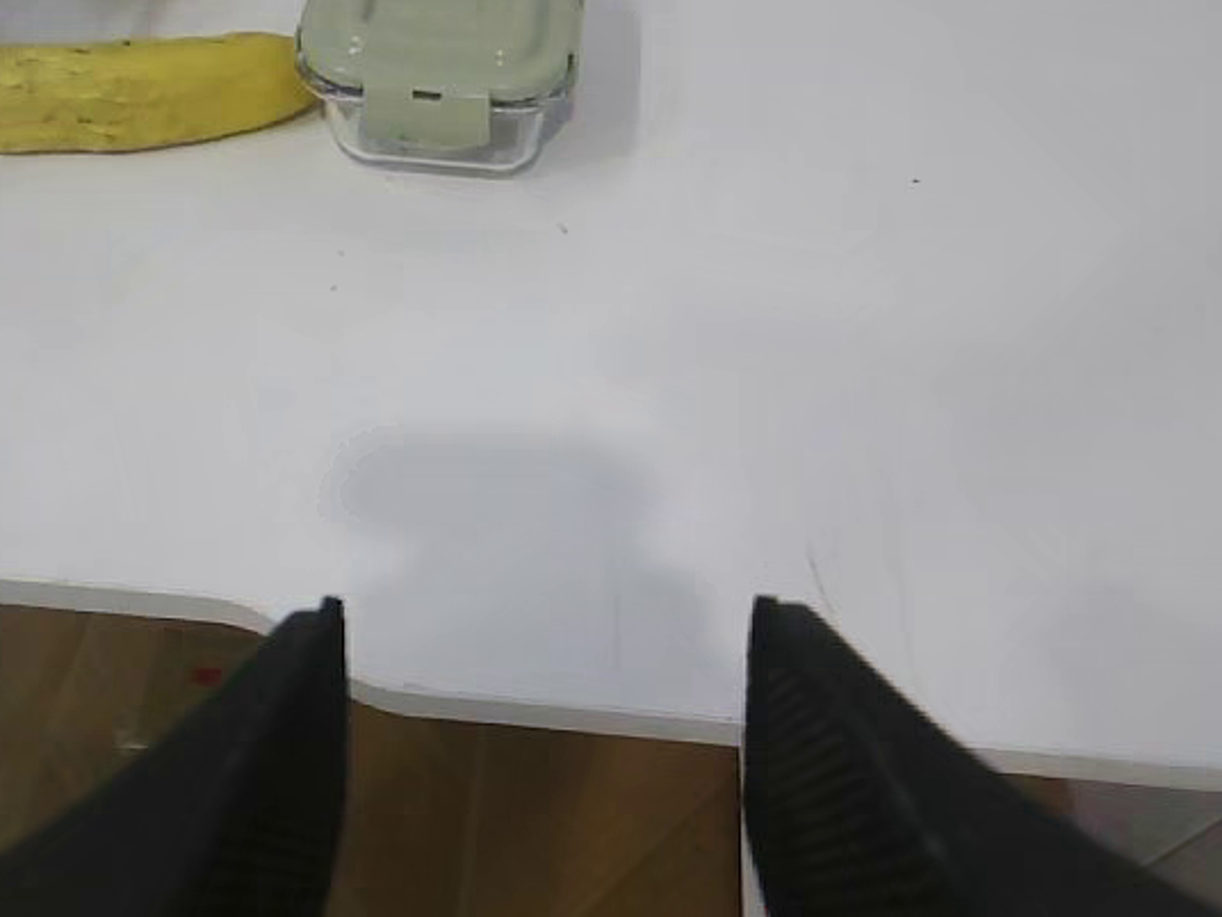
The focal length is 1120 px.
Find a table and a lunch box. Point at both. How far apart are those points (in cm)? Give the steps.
Table: at (913, 347), depth ≈ 42.4 cm
Lunch box: at (441, 44), depth ≈ 41.6 cm
Gap across the image ≈ 21.0 cm
Depth gap = 42.4 - 41.6 = 0.8 cm
Straight-line distance = √(gap across the image² + depth gap²) = √(21.0² + 0.8²) = 21.0 cm
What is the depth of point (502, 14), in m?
0.428
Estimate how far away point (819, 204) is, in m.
0.467
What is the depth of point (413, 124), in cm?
42.8
